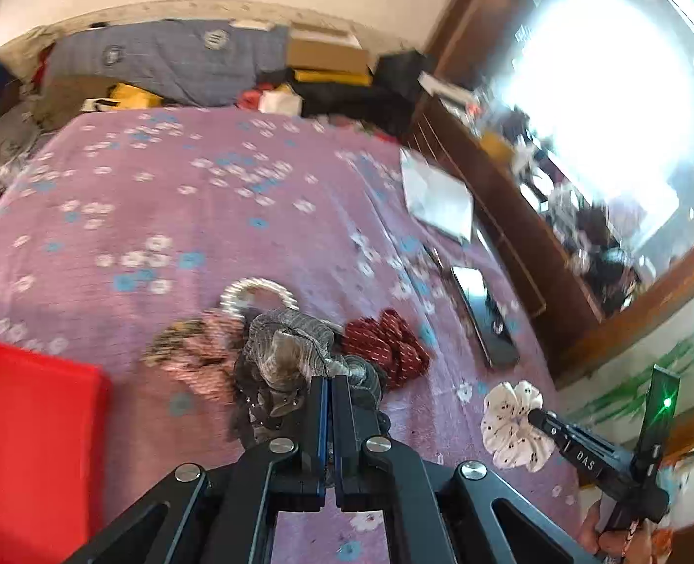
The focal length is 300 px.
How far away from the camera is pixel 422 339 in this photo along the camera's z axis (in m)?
0.35

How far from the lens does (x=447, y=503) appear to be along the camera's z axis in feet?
0.19

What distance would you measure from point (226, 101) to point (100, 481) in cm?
153.5

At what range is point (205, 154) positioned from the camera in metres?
0.42

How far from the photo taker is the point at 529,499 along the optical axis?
0.849 feet

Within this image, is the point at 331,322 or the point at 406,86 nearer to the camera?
the point at 331,322

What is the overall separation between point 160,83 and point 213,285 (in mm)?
1446

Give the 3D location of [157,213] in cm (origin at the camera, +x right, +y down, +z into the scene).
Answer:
(-23.4, -9.0, 31.9)

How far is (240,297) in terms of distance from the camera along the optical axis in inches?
11.59

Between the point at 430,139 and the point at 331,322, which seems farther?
the point at 430,139

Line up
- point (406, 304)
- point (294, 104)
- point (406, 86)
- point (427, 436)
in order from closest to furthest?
point (427, 436) → point (406, 304) → point (294, 104) → point (406, 86)

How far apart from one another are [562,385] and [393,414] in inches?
21.91

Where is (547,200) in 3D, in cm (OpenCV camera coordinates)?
(51.6, -21.8, 63.7)

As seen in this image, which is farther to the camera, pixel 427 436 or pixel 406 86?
pixel 406 86

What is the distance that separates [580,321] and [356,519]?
1.828ft

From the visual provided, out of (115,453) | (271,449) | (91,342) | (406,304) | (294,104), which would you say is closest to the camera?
(271,449)

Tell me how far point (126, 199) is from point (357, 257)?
32.4 centimetres

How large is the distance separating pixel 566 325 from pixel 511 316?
8.28 inches

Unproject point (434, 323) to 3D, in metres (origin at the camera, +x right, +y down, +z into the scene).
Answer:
(0.111, 0.052, 0.370)

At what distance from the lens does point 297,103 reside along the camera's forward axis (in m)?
1.00

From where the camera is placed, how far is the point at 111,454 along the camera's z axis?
0.16m

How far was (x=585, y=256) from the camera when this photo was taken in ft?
1.41

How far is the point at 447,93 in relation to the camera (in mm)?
966
